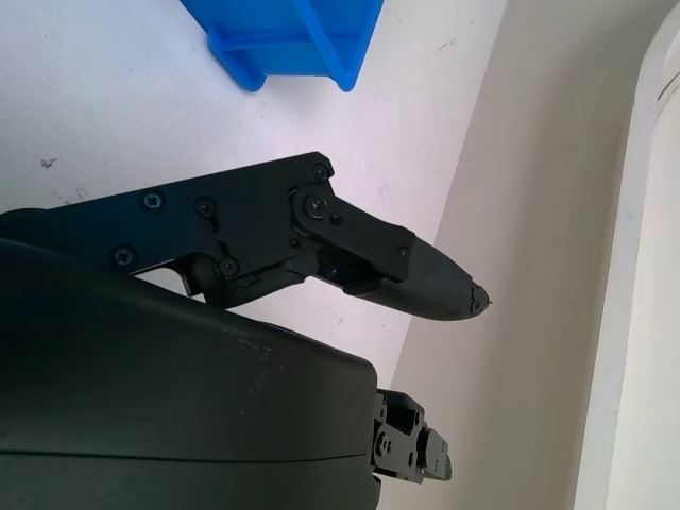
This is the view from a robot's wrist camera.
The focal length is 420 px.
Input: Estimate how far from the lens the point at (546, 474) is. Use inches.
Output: 17.3 in.
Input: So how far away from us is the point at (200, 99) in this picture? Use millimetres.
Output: 221 mm.
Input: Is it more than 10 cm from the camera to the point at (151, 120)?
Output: Yep.
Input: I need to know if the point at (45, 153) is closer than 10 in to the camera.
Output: Yep.
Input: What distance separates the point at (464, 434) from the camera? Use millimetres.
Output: 496 mm.
